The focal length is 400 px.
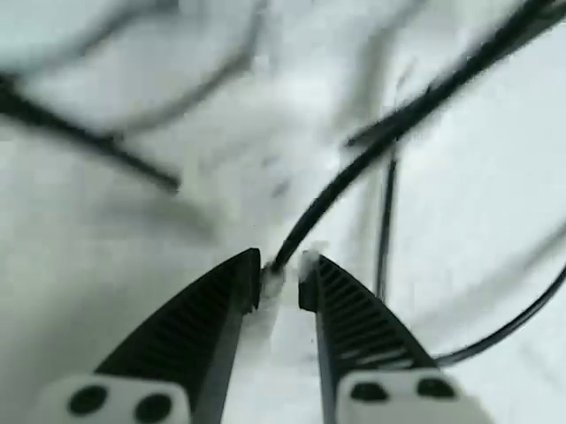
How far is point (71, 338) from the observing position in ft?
0.512

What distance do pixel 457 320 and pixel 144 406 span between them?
0.428 feet

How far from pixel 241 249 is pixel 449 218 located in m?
0.085

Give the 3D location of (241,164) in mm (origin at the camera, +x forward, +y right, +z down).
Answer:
(162, -20, -19)

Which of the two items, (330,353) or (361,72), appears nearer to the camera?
(330,353)

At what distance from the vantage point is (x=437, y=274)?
16.1 cm

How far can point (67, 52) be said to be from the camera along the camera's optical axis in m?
0.161

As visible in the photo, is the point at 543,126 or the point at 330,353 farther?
the point at 543,126

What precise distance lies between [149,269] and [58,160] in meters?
0.057

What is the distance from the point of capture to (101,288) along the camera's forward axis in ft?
0.517

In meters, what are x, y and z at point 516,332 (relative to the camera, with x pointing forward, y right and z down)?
(0.160, 0.090, 0.048)

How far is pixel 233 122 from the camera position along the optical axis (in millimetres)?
162

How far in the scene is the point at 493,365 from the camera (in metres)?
0.159

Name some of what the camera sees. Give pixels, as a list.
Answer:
- white plug (272, 285)

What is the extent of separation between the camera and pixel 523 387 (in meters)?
0.159

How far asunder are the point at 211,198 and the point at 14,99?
89 mm

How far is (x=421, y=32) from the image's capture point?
6.51 inches
